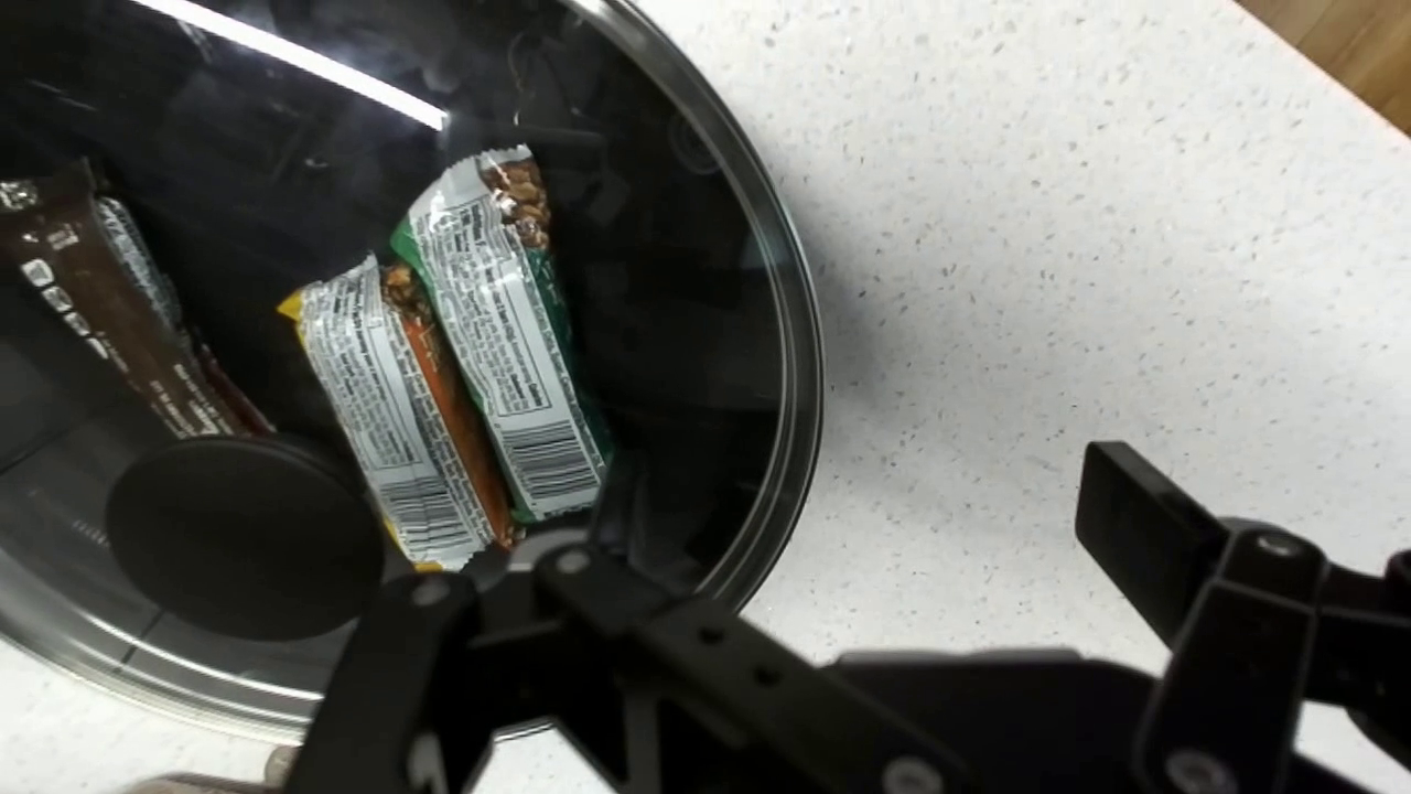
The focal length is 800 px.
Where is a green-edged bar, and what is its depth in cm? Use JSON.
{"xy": [502, 342], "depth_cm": 25.4}
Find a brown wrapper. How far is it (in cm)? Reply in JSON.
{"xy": [105, 298], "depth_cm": 24.0}
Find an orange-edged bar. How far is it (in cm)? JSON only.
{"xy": [397, 430], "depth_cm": 26.7}
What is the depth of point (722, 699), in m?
0.081
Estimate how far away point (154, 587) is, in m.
0.182
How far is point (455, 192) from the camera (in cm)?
25.0
